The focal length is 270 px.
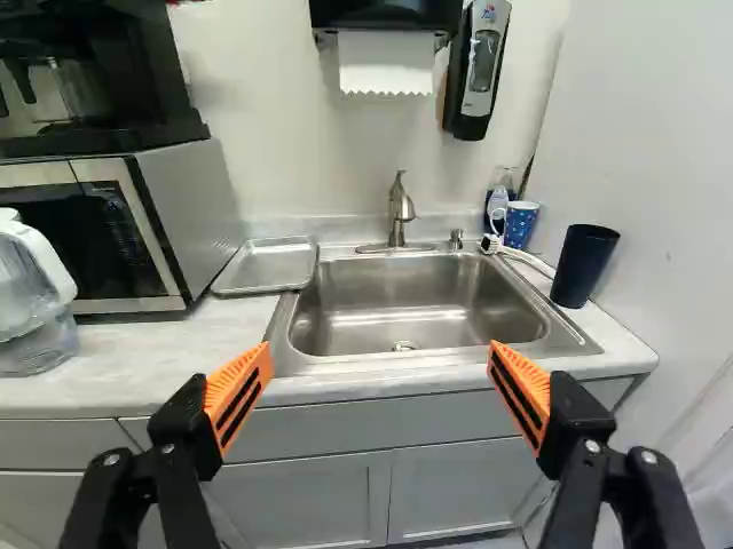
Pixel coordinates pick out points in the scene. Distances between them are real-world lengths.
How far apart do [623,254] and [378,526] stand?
0.89 meters

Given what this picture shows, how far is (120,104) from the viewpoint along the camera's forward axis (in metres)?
0.49

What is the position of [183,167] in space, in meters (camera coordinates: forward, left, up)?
(0.554, 0.398, 0.244)

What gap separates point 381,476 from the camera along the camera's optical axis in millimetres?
572

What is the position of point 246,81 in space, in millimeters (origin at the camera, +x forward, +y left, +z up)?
(703, 342, 536)

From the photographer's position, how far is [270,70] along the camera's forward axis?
2.287 feet

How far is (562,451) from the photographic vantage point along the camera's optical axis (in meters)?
0.11

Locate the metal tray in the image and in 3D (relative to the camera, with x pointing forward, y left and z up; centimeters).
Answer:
(267, 264), at (78.5, 31.8, 6.2)

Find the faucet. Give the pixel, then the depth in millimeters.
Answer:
[400,214], 619 millimeters

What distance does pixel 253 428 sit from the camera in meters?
0.46

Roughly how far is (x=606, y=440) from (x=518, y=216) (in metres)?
0.79

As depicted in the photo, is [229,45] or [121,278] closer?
[121,278]

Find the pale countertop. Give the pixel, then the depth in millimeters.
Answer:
(142,360), 484 millimeters

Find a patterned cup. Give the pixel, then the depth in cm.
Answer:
(520, 227), 80.0 cm

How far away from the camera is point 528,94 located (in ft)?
2.53

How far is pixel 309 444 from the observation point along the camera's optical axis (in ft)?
1.63

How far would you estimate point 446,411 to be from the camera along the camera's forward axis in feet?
1.62

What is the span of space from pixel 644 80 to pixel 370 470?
0.92 metres

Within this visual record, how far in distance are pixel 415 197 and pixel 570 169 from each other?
0.43 meters

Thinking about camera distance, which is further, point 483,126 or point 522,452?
point 483,126

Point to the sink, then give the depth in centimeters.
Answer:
(419, 303), 90.7 centimeters

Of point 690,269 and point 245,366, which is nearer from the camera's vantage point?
point 245,366

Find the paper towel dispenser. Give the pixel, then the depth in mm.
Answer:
[385, 17], 503 mm
